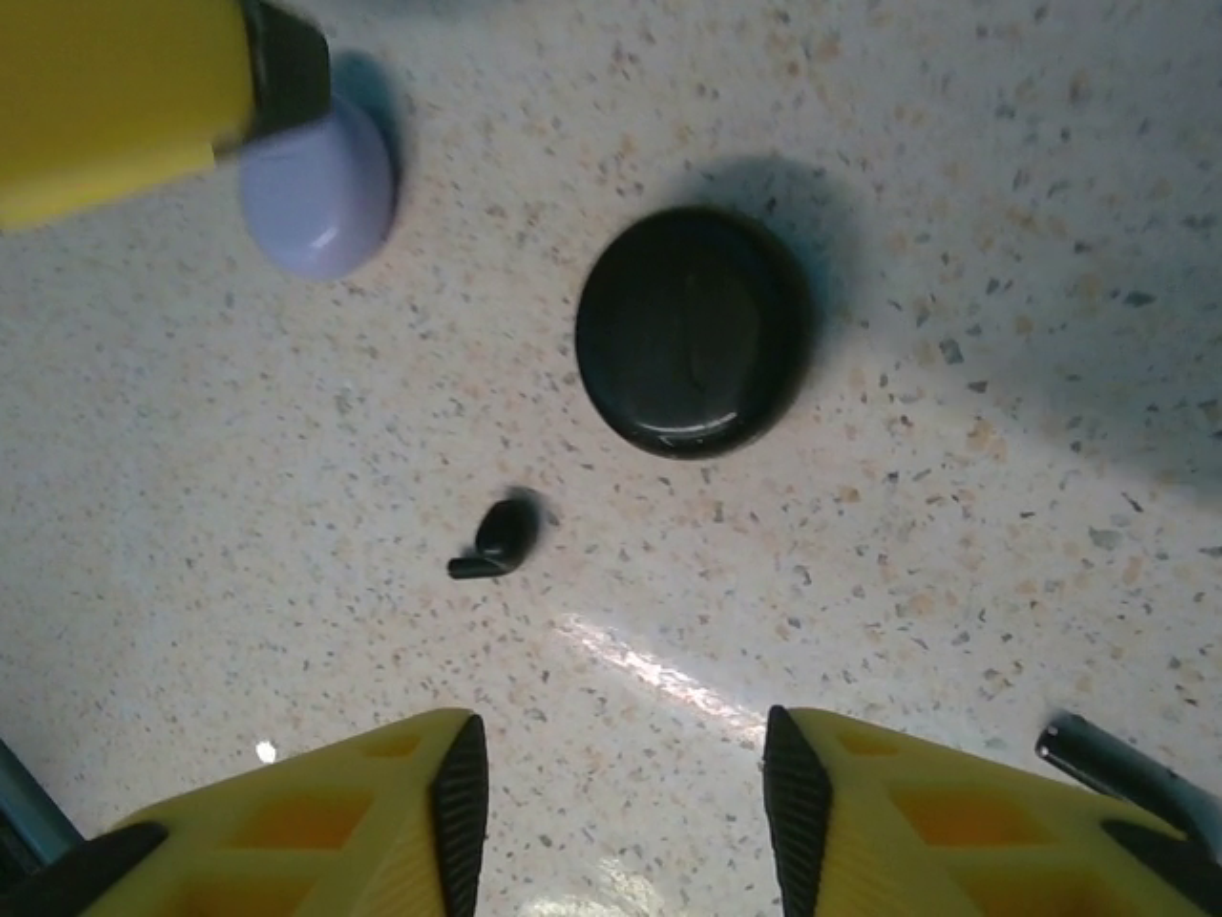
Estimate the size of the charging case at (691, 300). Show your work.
Physical size ≈ 4.7 cm
Opposite edges: (691, 207), (691, 457)
Size in the image = 457 − 207 = 250 px
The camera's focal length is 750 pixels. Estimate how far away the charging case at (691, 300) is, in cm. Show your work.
Depth = focal length × physical size ÷ size in the image = 750 × 4.7 ÷ 250 = 14.1 cm
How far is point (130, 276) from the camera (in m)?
0.28
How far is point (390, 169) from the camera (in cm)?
19.4
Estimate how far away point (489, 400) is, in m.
0.19
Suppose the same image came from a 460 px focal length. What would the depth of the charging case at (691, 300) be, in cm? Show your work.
Depth = focal length × physical size ÷ size in the image = 460 × 4.7 ÷ 250 = 8.6 cm
